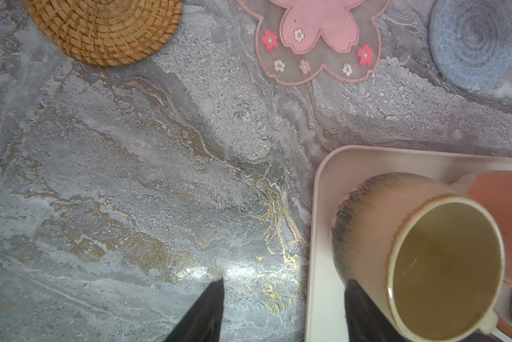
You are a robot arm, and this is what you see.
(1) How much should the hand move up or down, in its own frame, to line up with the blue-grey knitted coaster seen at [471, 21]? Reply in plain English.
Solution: Around 0.114 m up, I think.
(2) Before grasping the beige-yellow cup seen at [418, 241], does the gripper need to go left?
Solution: No.
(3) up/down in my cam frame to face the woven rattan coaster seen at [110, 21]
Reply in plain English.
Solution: Up.
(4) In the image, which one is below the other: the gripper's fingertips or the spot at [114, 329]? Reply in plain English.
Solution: In the image, the spot at [114, 329] is below the gripper's fingertips.
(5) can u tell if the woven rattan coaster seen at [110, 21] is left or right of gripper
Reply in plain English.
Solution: For the woven rattan coaster seen at [110, 21], it's left.
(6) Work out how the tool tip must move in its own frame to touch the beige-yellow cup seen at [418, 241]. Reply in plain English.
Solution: The hand-frame displacement from the fingertips to the beige-yellow cup seen at [418, 241] is 0.116 m right, 0.047 m down and 0.075 m forward.
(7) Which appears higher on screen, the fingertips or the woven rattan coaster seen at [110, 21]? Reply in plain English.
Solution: The woven rattan coaster seen at [110, 21] is higher in the picture.
